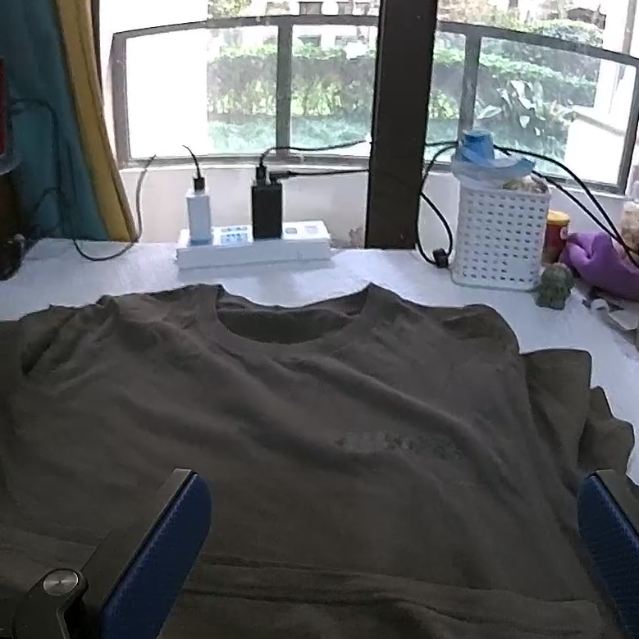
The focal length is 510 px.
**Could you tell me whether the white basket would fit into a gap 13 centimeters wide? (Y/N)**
Y.

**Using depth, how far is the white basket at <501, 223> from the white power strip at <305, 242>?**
Somewhere around 23.1 centimeters.

